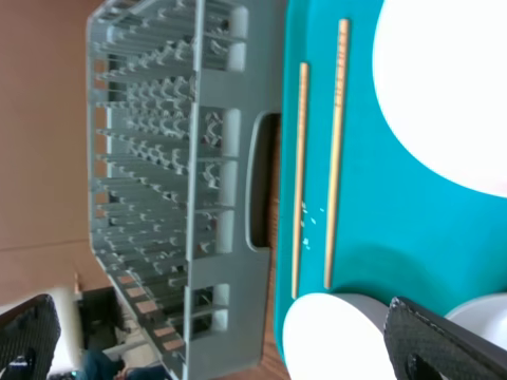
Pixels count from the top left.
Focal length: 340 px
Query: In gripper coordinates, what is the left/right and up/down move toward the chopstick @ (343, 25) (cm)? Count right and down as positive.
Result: [10.3, -7.7]
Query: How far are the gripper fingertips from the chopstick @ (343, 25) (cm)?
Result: 28.0
